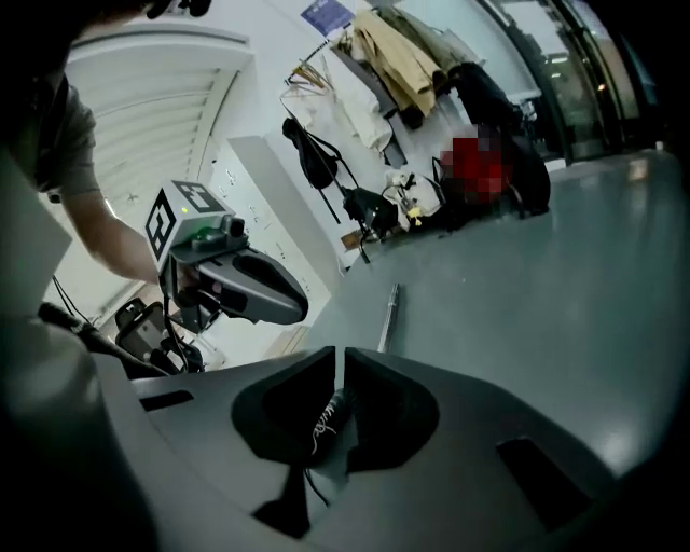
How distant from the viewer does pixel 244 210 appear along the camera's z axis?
4.848ft

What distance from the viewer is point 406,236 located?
48.32 inches

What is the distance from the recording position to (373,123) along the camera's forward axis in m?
0.739

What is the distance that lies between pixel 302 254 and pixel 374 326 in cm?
104.3

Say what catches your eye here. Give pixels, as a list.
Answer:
- shoe (322, 419)

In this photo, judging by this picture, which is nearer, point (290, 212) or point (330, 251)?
point (290, 212)

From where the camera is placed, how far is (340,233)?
5.650 ft

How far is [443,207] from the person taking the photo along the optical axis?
0.884 metres

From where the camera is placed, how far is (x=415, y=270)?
2.736ft

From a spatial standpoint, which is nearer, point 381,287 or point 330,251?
point 381,287

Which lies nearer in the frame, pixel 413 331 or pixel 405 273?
pixel 413 331

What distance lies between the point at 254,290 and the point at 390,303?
642 mm

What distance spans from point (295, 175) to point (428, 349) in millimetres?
1747

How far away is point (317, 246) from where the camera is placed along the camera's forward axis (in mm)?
1669

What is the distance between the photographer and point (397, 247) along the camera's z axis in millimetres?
1178

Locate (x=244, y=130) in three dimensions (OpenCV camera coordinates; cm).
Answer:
(-109.4, -157.5, 136.3)

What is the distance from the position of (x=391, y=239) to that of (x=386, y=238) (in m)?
0.085

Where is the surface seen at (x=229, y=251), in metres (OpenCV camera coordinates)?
(-0.129, -0.021, 0.169)
